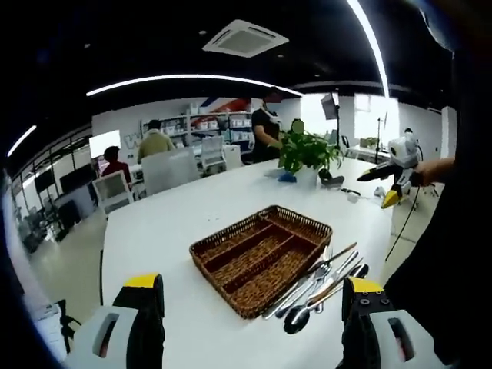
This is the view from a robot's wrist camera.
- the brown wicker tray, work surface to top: 49 mm
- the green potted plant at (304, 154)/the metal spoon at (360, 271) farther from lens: the green potted plant
